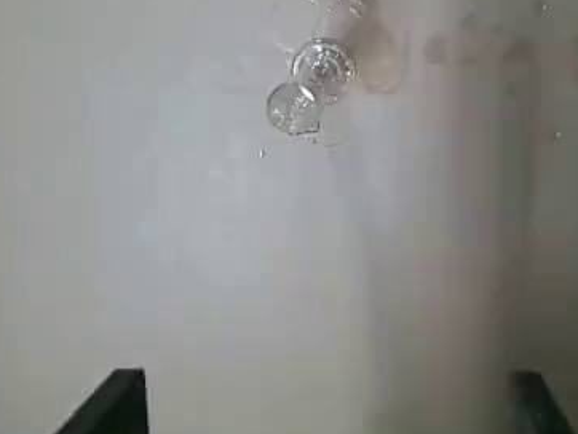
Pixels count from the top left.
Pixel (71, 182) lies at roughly 64.2 centimetres from the camera.
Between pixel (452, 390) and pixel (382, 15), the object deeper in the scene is pixel (452, 390).
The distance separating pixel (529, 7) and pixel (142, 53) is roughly 36.1 centimetres.
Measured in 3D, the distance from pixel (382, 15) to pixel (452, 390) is 40.1 centimetres.
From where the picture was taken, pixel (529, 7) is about 53.3 centimetres away.
